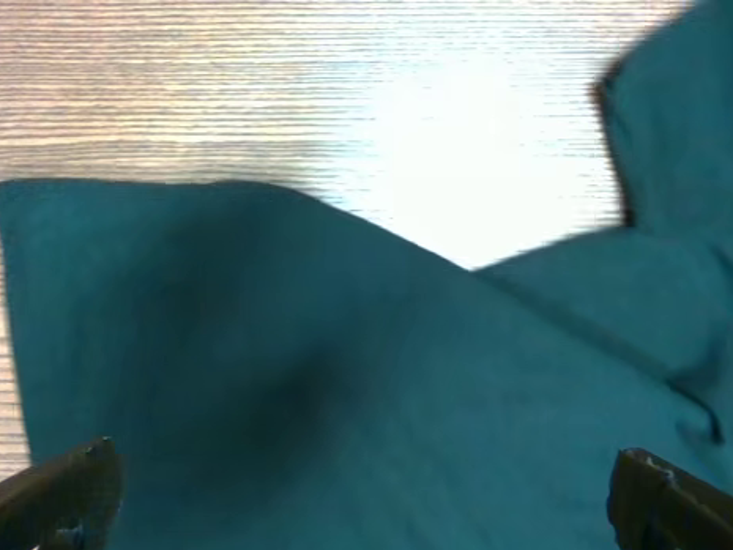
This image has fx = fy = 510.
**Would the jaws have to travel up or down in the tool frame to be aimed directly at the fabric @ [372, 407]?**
down

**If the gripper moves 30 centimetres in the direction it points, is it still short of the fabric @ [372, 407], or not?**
no

